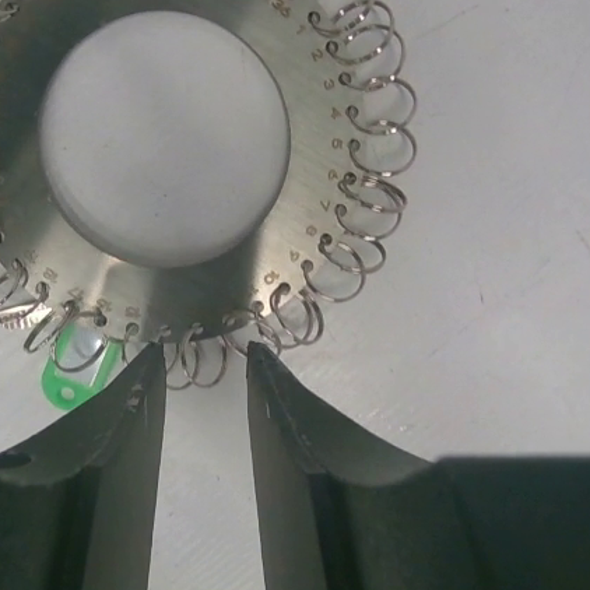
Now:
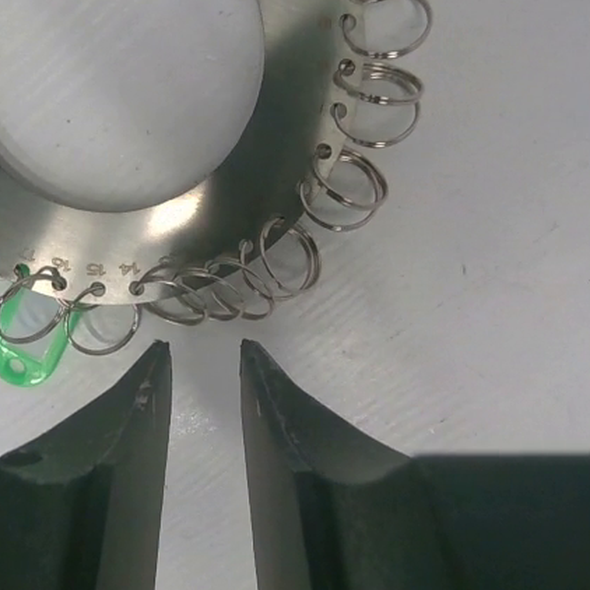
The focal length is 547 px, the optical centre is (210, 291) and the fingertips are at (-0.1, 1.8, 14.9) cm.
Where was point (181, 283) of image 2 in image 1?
[203, 329]
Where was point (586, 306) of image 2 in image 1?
[577, 322]
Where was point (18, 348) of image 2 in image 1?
[69, 377]
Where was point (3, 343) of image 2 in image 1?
[56, 372]
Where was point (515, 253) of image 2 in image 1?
[517, 284]
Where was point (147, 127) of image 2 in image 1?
[188, 197]
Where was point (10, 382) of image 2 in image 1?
[60, 407]
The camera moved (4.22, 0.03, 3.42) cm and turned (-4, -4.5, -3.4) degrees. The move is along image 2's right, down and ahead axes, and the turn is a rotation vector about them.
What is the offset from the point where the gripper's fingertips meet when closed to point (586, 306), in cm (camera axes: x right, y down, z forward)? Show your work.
Match in image 1: (577, 322)
Lens distortion: small
Corrected for the turn = (577, 322) rotated by (4, 4.5, 3.4) degrees = (640, 309)
Disparity in x = 640 - 586 = 54 px
Pixels from centre = 640 - 210 = 430 px
Depth = (focal length · move right - pixels from centre · move ahead) / disparity = (547 · 4.22 - 430 · 3.42) / 54 = (2308.34 - 1470.6) / 54 = 837.74 / 54 = 15.5 cm
Right of the camera ≈ 10.8 cm
Down from the camera ≈ 0.4 cm
From the fingertips = (right, down, depth) - fingertips = (10.8, 0.4, 15.5) - (-0.1, 1.8, 14.9) = (10.9, -1.4, 0.6) cm
Would the fingertips close on that exact spot? no
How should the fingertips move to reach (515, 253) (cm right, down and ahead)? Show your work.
Match in image 1: (517, 284)
Lens distortion: small
Corrected for the turn = (517, 284) rotated by (4, 4.5, 3.4) degrees = (578, 265)
Disparity in x = 578 - 515 = 63 px
Pixels from centre = 578 - 210 = 368 px
Depth = (focal length · move right - pixels from centre · move ahead) / disparity = (547 · 4.22 - 368 · 3.42) / 63 = (2308.34 - 1258.56) / 63 = 1049.78 / 63 = 16.7 cm
Right of the camera = (x - centre x) · depth / focal length = (515 - 210) · 16.7 / 547 = 9.3 cm
Down from the camera = (y - centre y) · depth / focal length = (253 - 291) · 16.7 / 547 = -1.2 cm
From the fingertips = (right, down, depth) - fingertips = (9.3, -1.2, 16.7) - (-0.1, 1.8, 14.9) = (9.4, -3.0, 1.8) cm
Would the fingertips close on that exact spot? no
